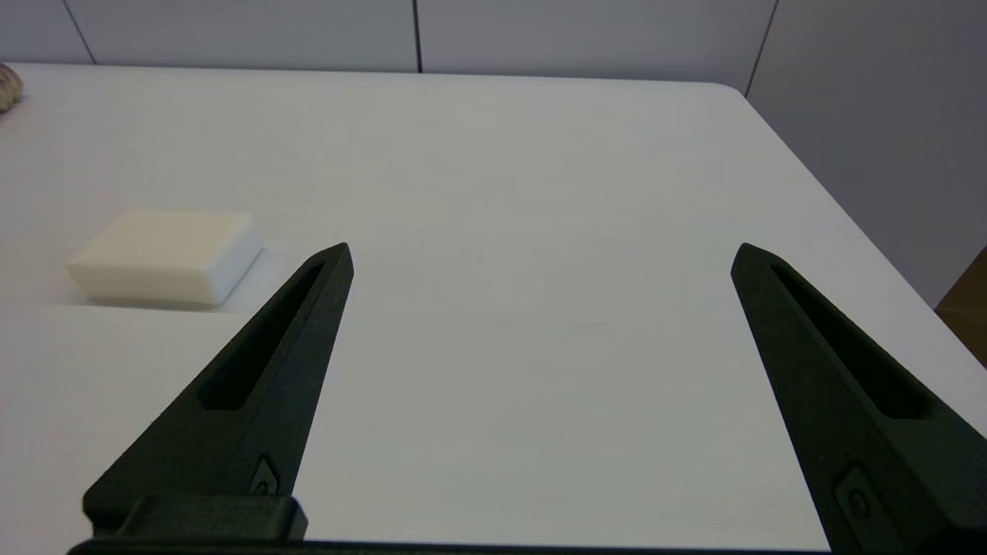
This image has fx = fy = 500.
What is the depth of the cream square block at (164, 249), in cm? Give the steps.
True size ≈ 6.6 cm
Endpoints: (163, 307), (165, 210)
Size in pixels = √((165 − 163)² + (307 − 210)²) = 97 px
Distance = focal length × true size / size in pixels = 500 × 6.6 / 97 = 34.0 cm
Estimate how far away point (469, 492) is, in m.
0.240
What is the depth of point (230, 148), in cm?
47.5
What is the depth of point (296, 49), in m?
0.594
